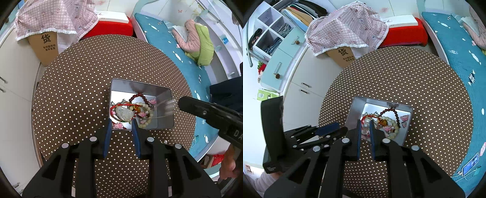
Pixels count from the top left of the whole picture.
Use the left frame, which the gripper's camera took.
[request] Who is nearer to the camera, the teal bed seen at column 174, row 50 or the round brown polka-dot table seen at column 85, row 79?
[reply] The round brown polka-dot table.
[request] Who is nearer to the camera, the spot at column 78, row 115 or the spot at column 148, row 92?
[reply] The spot at column 78, row 115.
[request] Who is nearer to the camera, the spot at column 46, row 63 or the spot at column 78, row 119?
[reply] The spot at column 78, row 119.
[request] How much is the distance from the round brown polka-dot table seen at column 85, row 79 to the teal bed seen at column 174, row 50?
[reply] About 106.8 cm.
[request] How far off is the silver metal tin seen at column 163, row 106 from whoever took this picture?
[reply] About 21.7 cm.
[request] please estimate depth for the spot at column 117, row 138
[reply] About 20.2 cm.
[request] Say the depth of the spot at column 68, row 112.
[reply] About 18.9 cm.
